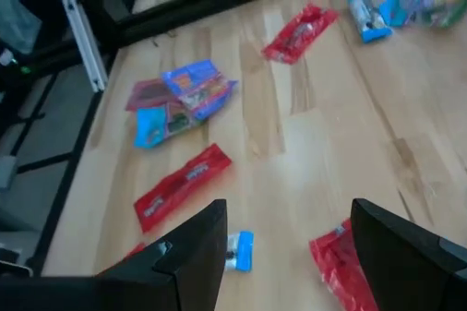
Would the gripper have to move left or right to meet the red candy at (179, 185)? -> Should be left.
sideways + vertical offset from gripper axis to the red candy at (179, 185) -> Move 103 millimetres to the left and 74 millimetres down.
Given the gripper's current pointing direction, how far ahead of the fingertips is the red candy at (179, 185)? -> Close to 186 millimetres.
